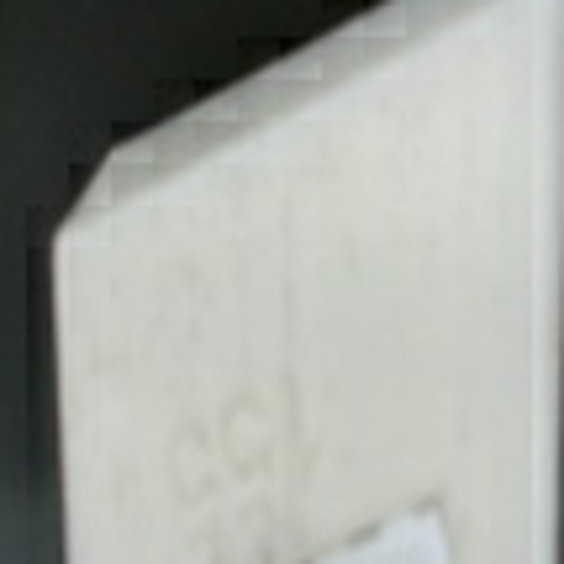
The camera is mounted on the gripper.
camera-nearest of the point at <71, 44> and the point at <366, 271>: point at <366, 271>
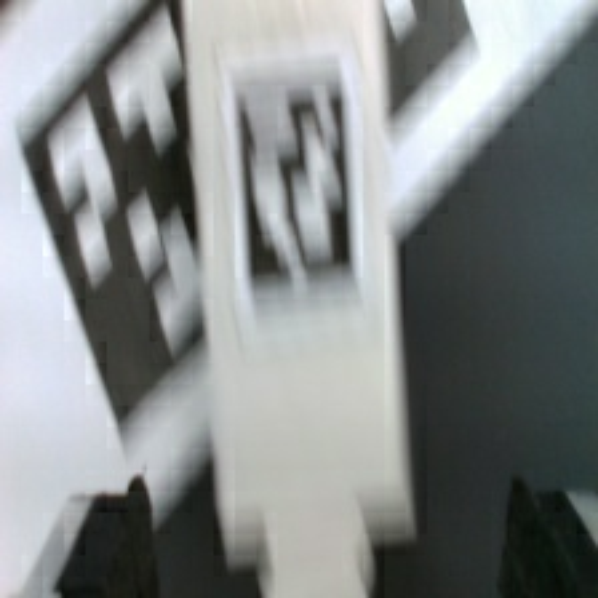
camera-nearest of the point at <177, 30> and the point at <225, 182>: point at <225, 182>
